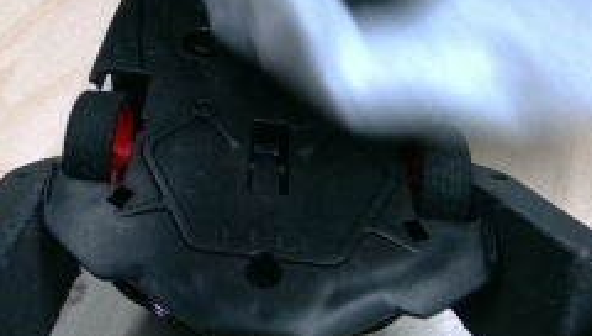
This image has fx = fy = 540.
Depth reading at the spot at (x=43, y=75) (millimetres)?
The depth is 151 mm.
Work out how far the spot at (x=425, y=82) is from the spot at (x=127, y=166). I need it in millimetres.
Straight line: 45 mm.
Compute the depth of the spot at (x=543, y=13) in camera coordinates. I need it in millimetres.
91 mm.
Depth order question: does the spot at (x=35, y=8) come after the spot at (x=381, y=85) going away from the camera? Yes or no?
yes
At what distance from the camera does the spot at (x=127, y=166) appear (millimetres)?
79 mm.
